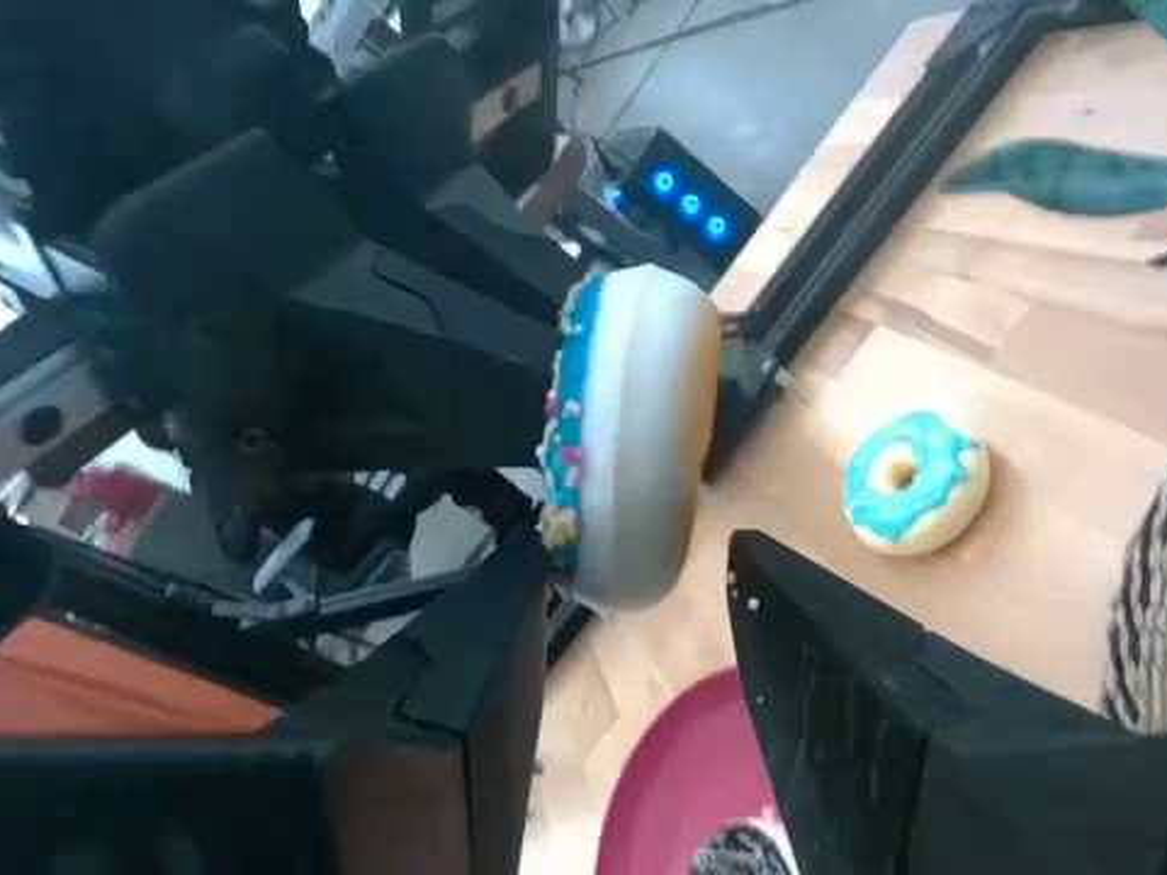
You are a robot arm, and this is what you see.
Operator: If you number the objects in this photo along a horizontal line so that the cream-white donut near (633, 399) gets a larger number than the teal donut near (886, 511), do you start counting from the right or left?
Robot: right
Operator: A hand reaching in from which edge of the photo is more likely to knock the small blue-iced donut near (917, 472), left or right?
Robot: right
Operator: Would the small blue-iced donut near (917, 472) be right of centre in a horizontally flipped copy of this image?
Robot: no
Operator: Starting your eye at the teal donut near (886, 511) in the image and moving it to the cream-white donut near (633, 399), does your gaze move left or right?
Robot: left
Operator: Starting at the camera, which would the arm touch after the longer straight move, the cream-white donut near (633, 399) or the small blue-iced donut near (917, 472)?
Robot: the small blue-iced donut
